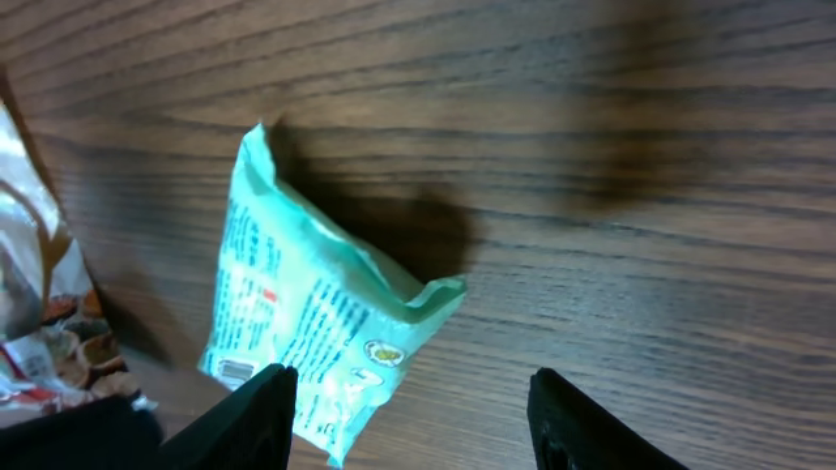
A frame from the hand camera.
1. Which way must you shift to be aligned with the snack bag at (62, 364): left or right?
Left, judging by the image.
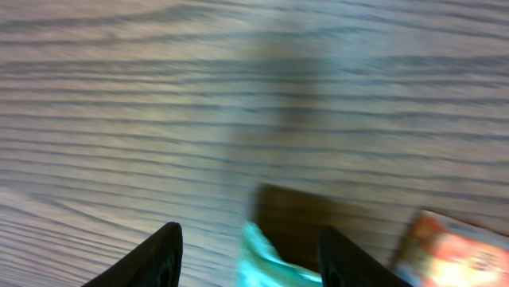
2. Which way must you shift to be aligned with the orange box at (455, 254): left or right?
Right, judging by the image.
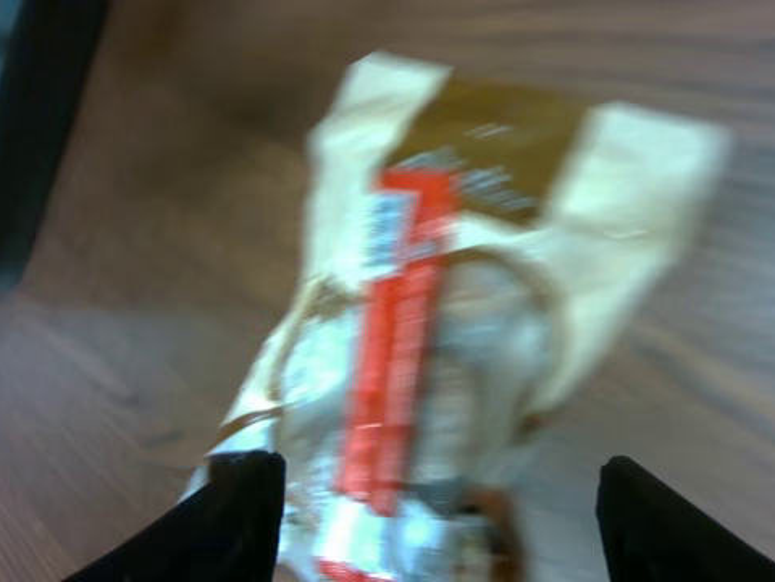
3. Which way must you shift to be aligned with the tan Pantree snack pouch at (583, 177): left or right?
Right, judging by the image.
